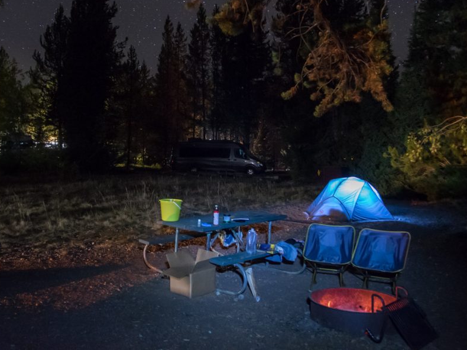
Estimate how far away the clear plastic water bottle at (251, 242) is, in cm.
686.7
